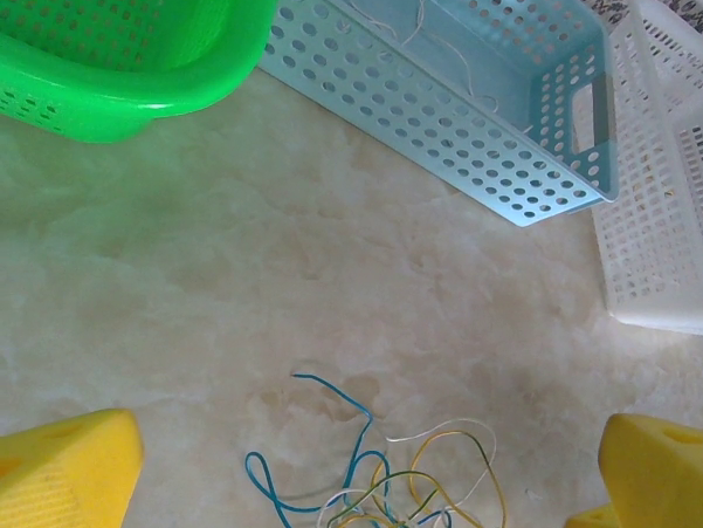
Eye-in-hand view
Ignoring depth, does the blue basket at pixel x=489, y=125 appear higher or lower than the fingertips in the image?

The blue basket at pixel x=489, y=125 is higher in the image.

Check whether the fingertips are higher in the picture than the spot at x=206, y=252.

No.

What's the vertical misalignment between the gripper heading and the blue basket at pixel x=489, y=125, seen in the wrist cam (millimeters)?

23mm up in the wrist view.

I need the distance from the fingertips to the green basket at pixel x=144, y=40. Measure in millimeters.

271mm away.

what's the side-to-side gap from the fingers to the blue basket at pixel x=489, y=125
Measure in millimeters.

Just about 78mm right.

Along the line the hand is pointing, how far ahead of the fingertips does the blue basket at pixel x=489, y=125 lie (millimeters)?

Still 241mm.

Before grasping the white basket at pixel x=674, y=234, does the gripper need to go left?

no

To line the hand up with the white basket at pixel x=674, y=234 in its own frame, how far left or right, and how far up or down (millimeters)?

You'd move 248mm right and 67mm down.

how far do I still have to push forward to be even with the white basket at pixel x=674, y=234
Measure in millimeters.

It's 278mm.

